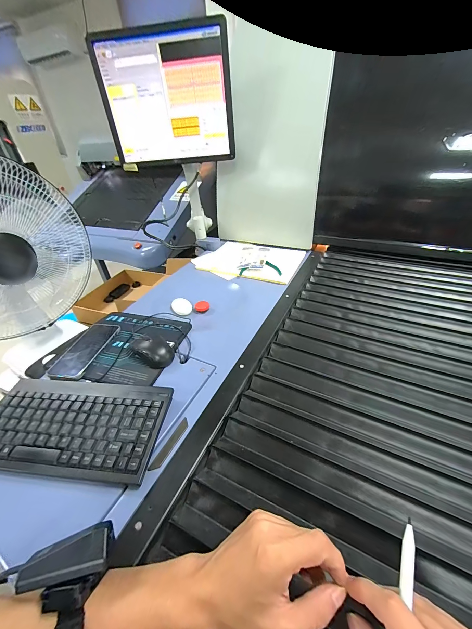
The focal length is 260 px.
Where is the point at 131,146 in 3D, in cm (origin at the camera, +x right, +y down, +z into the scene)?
(-33.9, -54.3, 84.3)

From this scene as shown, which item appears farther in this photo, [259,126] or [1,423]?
[259,126]

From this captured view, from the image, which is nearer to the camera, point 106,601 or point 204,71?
point 106,601

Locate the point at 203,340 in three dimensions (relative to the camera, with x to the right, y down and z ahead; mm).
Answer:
(-73, 60, 576)

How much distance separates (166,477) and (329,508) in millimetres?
213

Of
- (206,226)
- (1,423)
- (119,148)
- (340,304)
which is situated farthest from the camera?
(206,226)

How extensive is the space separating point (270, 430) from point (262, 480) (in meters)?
0.073

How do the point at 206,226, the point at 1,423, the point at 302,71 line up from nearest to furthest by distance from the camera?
the point at 1,423
the point at 302,71
the point at 206,226

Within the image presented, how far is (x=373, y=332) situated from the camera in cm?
56.6

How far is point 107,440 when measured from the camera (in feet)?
1.217

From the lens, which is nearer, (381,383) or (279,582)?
(279,582)

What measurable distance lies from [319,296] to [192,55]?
732 mm

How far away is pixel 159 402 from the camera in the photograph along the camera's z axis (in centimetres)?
41.6

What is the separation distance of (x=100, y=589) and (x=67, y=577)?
0.118ft

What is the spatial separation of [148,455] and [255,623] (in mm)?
217

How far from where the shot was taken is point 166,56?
70.6 cm

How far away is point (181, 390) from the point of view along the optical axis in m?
0.463

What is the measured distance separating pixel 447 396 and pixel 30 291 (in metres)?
1.097

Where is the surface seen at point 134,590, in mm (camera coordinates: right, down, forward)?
(-88, 241, 220)

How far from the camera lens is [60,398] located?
1.413 feet

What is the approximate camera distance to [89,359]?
0.532 meters

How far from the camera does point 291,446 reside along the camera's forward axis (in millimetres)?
382

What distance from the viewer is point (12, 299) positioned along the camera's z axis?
784 millimetres
